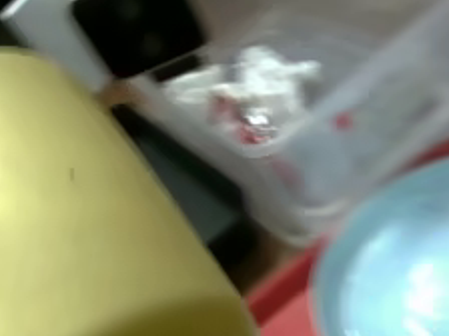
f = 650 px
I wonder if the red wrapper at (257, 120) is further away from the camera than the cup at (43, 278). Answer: Yes
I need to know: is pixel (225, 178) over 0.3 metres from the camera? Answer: Yes
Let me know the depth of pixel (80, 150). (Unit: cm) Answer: About 12.0 centimetres
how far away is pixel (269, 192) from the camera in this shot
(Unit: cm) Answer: About 47.0 centimetres
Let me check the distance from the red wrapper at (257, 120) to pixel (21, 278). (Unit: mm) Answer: About 450 millimetres
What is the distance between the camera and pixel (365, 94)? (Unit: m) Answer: About 0.431 metres
